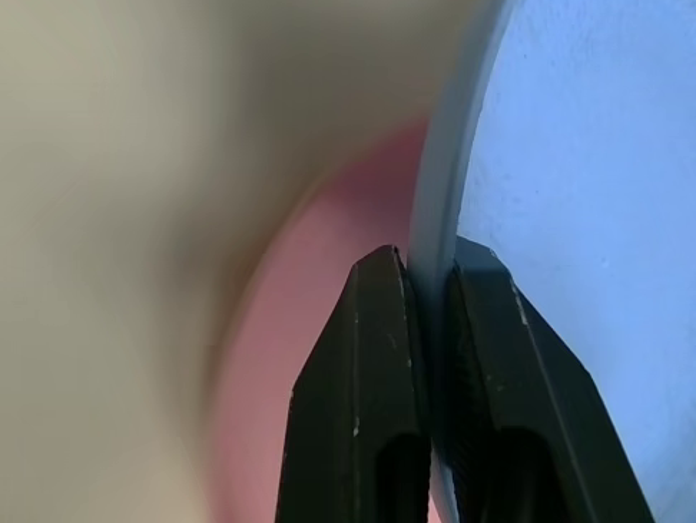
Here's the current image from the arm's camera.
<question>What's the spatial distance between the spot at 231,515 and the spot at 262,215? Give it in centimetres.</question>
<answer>8.4 cm</answer>
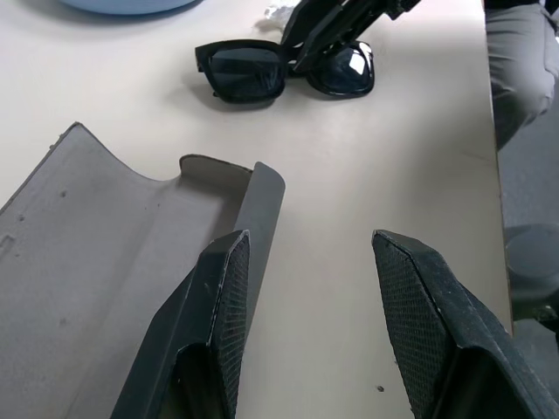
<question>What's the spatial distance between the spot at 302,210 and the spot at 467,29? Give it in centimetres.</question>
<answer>28.8 cm</answer>
